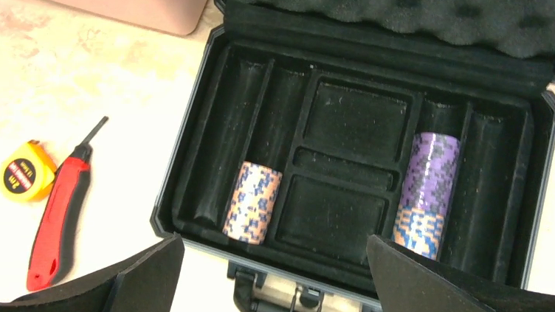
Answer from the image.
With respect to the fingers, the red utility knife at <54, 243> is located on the left.
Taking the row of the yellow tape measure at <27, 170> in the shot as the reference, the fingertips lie below it.
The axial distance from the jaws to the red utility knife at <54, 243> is 108 mm.
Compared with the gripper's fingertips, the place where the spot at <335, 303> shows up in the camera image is lower.
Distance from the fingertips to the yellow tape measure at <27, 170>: 341 mm.
